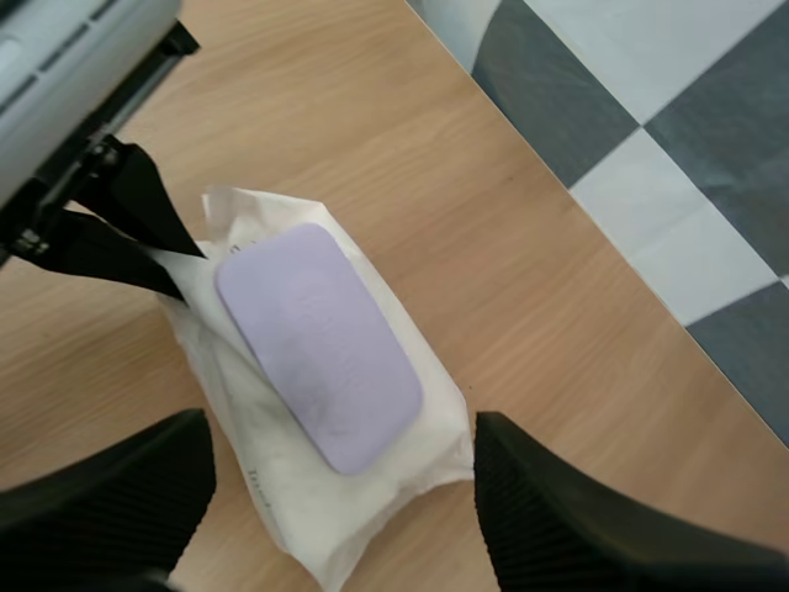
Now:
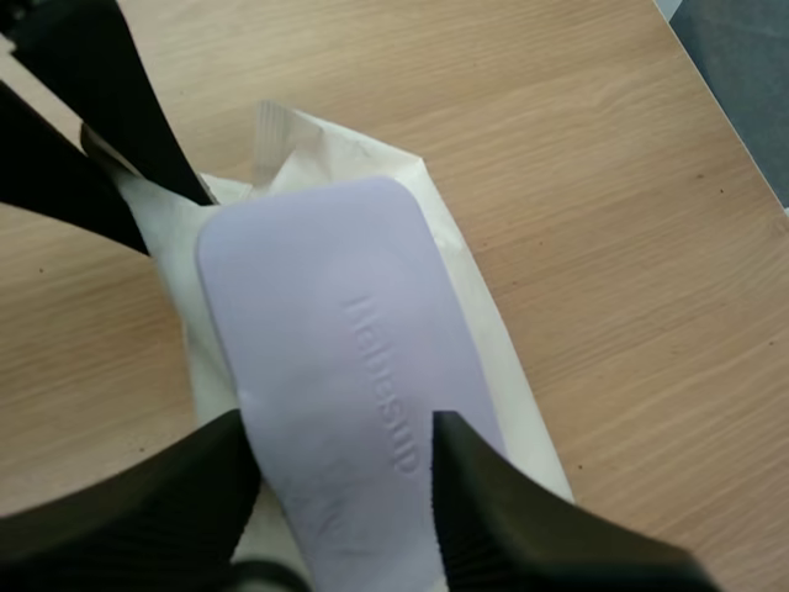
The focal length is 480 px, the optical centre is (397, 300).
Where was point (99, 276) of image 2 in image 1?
[94, 331]
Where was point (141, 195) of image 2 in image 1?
[170, 260]
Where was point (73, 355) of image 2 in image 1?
[90, 392]
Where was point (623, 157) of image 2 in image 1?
[456, 173]
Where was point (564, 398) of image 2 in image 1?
[450, 345]
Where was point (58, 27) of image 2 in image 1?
[124, 176]
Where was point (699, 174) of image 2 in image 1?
[509, 176]
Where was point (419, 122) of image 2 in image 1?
[309, 174]
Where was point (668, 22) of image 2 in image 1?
[469, 74]
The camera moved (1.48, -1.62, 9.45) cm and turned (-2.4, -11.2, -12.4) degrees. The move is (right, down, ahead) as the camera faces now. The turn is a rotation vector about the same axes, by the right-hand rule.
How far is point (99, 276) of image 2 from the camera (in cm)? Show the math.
Match in image 1: (94, 331)
Lens distortion: small
Without the rotation = (94, 331) rotated by (2.4, 11.2, 12.4) degrees = (214, 259)
Parallax in x = 214 - 99 = 115 px
Pixels from centre = 214 - 397 = -183 px
Depth = (focal length * move right - pixels from centre * move ahead) / parallax = (480 * 1.48 - (-183) * 9.45) / 115 = (710.4 - (-1729.35)) / 115 = 2439.75 / 115 = 21.2 cm
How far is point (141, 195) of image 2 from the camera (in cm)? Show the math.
Match in image 1: (170, 260)
Lens distortion: small
Without the rotation = (170, 260) rotated by (2.4, 11.2, 12.4) degrees = (289, 208)
Parallax in x = 289 - 141 = 148 px
Pixels from centre = 289 - 397 = -108 px
Depth = (focal length * move right - pixels from centre * move ahead) / parallax = (480 * 1.48 - (-108) * 9.45) / 148 = (710.4 - (-1020.6)) / 148 = 1731 / 148 = 11.7 cm
